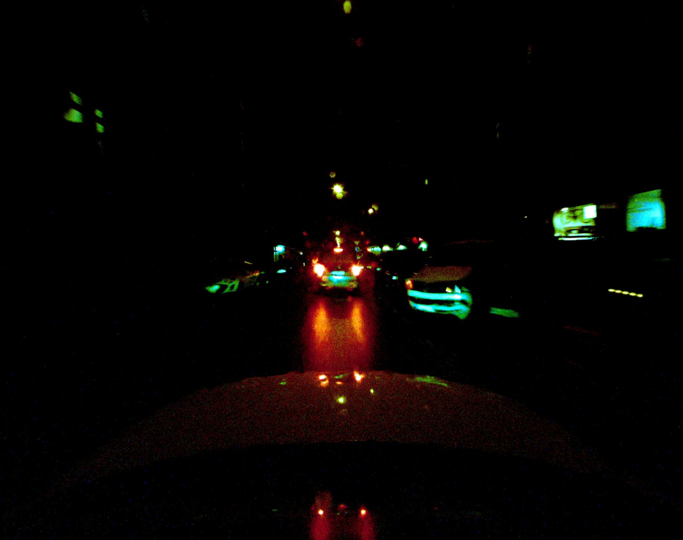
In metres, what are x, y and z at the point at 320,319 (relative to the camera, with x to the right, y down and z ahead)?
(-0.53, 1.22, 7.79)

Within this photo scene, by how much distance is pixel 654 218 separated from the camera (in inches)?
509

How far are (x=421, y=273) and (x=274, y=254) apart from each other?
3207 cm

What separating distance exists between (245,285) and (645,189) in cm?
1640

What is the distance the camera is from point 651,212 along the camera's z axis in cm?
1287

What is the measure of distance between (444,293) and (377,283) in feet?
36.2

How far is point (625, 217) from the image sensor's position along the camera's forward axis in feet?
42.5

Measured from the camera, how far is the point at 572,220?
55.8ft

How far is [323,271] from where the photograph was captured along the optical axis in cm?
1316

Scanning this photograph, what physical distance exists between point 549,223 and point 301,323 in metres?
16.5

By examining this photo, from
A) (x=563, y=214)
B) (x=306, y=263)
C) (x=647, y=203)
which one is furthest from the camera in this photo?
(x=306, y=263)

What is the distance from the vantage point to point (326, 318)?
315 inches

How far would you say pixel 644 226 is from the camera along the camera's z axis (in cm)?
1283

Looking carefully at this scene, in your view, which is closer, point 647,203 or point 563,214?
point 647,203

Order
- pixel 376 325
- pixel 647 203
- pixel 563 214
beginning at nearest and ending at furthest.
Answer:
pixel 376 325 < pixel 647 203 < pixel 563 214

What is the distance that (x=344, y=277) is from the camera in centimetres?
1313

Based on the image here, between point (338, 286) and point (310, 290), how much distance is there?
7.18 feet

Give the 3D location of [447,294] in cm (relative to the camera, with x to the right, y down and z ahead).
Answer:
(228, 51, 673)

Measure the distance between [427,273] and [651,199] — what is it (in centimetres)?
1238

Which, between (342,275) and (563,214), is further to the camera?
(563,214)

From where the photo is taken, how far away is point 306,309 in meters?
9.16

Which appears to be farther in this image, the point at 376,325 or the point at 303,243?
the point at 303,243

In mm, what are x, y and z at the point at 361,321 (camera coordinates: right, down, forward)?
(462, 1209, 7399)
